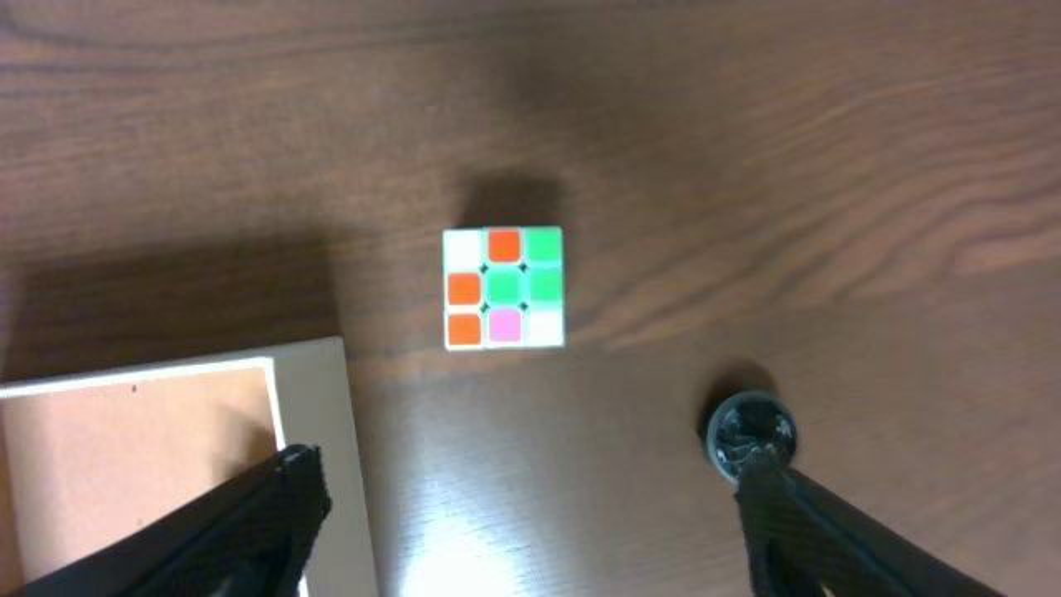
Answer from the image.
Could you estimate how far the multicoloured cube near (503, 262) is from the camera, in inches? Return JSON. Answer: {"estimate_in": 9.9}
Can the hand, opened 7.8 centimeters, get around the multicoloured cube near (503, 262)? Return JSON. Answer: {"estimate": true}
